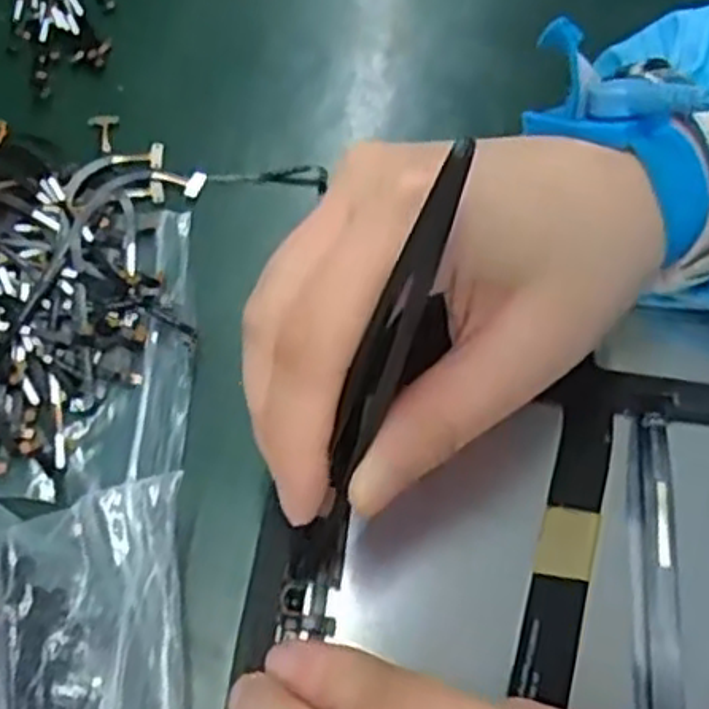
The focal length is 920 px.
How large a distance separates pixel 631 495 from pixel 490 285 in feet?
0.274

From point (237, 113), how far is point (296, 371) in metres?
0.167

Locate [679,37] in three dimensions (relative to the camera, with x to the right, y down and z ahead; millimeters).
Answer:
(96, -94, 265)

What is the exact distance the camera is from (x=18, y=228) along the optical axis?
0.293 m

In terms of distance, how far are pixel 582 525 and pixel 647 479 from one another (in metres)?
0.022

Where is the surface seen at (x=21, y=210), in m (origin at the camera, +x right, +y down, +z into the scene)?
(-0.108, -0.047, 0.296)

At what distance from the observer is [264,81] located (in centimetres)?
33.3

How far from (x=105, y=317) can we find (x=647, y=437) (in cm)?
16.0

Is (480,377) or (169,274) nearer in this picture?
(480,377)

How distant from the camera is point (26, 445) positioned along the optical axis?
263 millimetres

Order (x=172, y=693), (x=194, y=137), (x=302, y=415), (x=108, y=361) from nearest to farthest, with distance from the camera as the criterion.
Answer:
(x=302, y=415)
(x=172, y=693)
(x=108, y=361)
(x=194, y=137)

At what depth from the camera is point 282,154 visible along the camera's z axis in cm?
31.5

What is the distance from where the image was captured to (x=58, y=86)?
0.326m

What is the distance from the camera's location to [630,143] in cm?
22.0

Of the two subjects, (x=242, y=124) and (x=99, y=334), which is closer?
(x=99, y=334)

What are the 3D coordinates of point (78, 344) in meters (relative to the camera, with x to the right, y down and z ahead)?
(-0.082, -0.004, 0.277)

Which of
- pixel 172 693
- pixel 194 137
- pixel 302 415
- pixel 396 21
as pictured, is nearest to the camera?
pixel 302 415

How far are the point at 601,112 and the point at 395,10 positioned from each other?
159mm

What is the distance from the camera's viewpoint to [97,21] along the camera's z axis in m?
0.341

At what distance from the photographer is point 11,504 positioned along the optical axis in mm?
251

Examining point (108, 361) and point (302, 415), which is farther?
point (108, 361)

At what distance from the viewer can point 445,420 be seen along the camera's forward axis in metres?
0.198

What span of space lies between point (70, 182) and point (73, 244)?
0.026 metres
